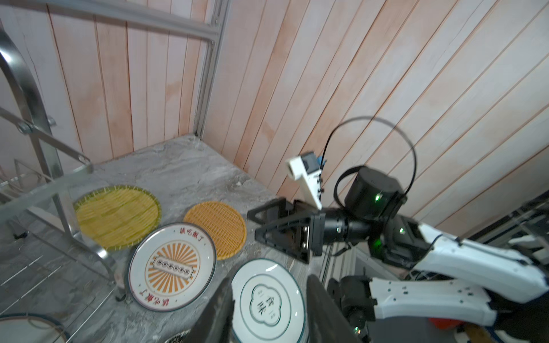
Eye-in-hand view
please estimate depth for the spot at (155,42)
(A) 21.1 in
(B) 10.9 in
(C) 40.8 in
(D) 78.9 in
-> A
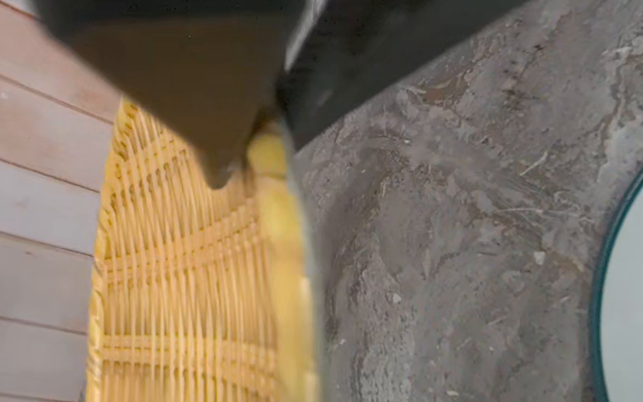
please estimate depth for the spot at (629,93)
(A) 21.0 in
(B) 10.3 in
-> B
